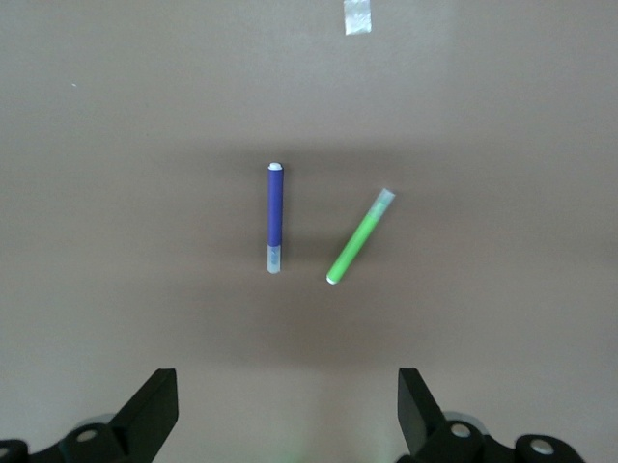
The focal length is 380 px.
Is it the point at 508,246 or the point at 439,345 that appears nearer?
the point at 508,246

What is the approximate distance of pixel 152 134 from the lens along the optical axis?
1.344ft

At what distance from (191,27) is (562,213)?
0.445 m

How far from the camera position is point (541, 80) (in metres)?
0.370

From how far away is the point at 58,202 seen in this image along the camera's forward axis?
0.445 meters

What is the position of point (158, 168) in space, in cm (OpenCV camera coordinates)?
(-17.4, -7.7, 42.3)

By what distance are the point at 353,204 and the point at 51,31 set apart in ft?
1.178

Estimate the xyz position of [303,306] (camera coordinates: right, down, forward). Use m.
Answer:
(-0.011, 0.091, 0.482)

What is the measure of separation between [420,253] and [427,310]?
8.1cm

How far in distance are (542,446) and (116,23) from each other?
459mm

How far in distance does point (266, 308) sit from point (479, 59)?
0.369 m

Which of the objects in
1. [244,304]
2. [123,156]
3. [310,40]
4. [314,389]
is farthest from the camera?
[314,389]

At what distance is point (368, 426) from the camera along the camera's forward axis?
1.822 ft

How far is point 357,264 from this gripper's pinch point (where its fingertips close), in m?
0.301

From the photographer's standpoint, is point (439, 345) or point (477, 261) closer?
point (477, 261)

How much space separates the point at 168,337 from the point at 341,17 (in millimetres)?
443

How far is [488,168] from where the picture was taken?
0.405m

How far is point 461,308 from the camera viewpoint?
472 millimetres

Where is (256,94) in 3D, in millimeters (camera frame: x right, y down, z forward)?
(-58, -148, 389)

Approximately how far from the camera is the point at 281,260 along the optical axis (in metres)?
0.460

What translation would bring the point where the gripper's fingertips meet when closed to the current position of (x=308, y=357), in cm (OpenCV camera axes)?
(0.6, 10.5, 34.8)

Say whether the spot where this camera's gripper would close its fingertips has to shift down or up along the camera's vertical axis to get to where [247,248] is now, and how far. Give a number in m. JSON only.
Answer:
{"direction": "up", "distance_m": 0.047}

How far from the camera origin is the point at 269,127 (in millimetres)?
401

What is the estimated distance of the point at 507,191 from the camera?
16.30 inches

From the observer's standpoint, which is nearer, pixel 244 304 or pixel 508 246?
pixel 508 246

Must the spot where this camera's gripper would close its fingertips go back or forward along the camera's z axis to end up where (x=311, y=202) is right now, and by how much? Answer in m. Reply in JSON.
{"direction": "forward", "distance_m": 0.266}

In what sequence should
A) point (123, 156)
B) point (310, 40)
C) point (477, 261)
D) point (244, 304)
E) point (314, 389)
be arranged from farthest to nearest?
point (314, 389) > point (244, 304) > point (477, 261) > point (123, 156) > point (310, 40)
